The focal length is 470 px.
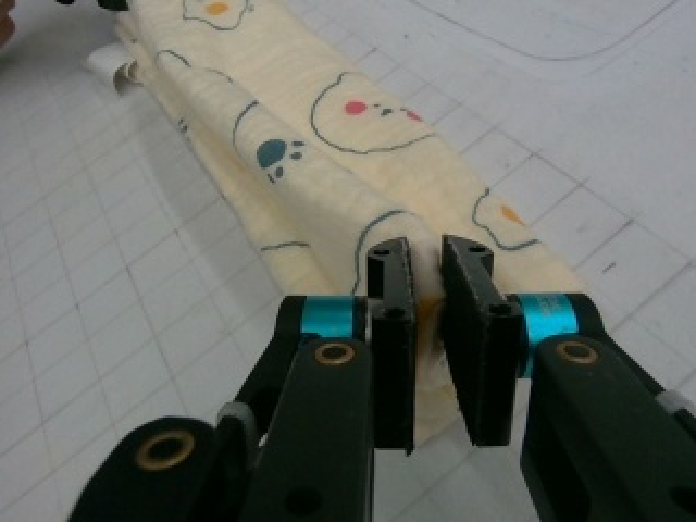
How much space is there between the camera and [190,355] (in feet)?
0.532

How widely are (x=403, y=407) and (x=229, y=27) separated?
0.652ft

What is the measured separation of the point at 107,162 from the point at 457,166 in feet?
0.581

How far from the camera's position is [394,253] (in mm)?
97

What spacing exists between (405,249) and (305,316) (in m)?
0.028

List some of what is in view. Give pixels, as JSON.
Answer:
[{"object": "cream fabric", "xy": [329, 153]}]

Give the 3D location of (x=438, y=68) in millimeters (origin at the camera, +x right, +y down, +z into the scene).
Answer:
(38, -80, 194)

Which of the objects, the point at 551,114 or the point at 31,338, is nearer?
the point at 551,114

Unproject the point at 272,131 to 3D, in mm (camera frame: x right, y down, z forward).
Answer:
(-26, -45, 167)

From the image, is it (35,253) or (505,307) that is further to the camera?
(35,253)

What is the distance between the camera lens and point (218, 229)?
188 mm

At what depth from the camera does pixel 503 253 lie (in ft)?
0.404

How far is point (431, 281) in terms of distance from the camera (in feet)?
0.334

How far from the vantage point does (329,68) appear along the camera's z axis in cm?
18.4

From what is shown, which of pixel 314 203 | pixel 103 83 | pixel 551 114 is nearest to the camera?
pixel 314 203

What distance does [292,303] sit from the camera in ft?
0.284

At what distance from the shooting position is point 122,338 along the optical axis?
0.176 meters

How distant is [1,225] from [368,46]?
0.649ft
